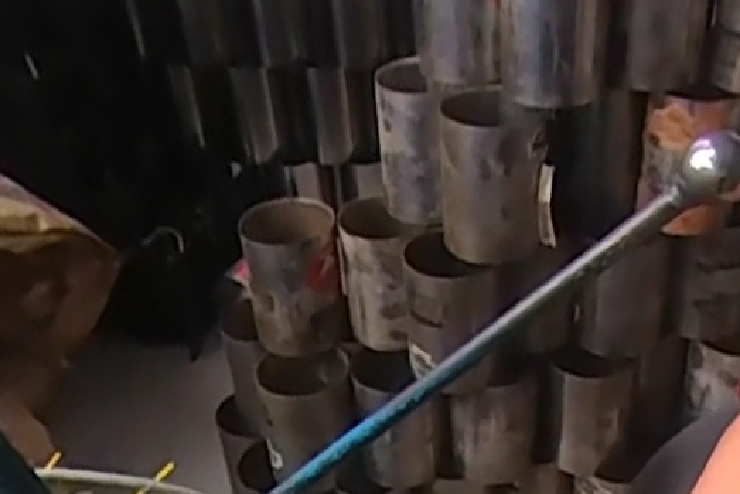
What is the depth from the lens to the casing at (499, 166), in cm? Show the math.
Edge pixels: (493, 89), (493, 265)
Real size across the line of sight: about 15.8 cm
Size in the image = 265 - 89 = 176 px
Focal length: about 950 px
Depth = focal length * real size / size in the image = 950 * 15.8 / 176 = 85.3 cm
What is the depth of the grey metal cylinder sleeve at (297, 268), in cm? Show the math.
Edge pixels: (284, 198), (298, 357)
Real size across the line of sight: about 16.2 cm
Size in the image = sqrt((298 - 284)^2 + (357 - 198)^2) = 160 px
Depth = focal length * real size / size in the image = 950 * 16.2 / 160 = 96.2 cm
